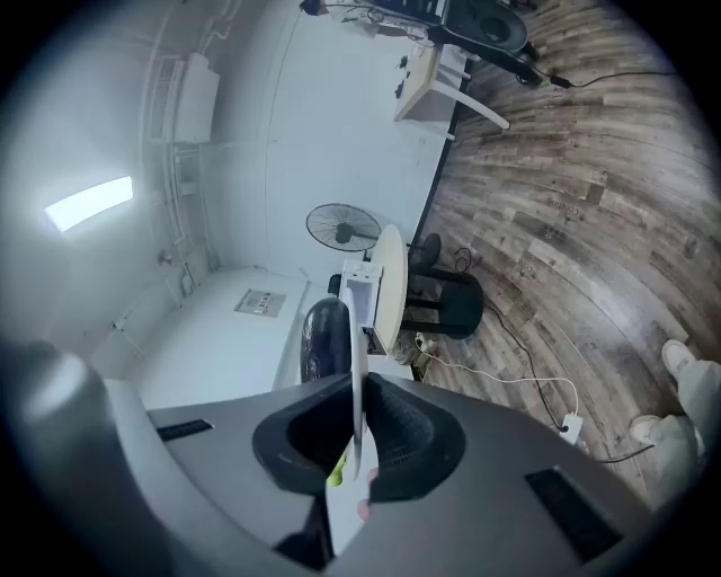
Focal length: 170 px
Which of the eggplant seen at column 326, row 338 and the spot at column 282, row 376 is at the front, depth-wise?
The nearer one is the eggplant seen at column 326, row 338.
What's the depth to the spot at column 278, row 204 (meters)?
Around 1.957 m.
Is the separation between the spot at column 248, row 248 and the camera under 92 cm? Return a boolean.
false
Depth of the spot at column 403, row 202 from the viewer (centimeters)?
Somewhere near 202.3 cm.
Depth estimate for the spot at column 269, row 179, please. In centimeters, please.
I'd say 176.6 cm.
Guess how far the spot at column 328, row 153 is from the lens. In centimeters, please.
Its depth is about 166.1 cm.
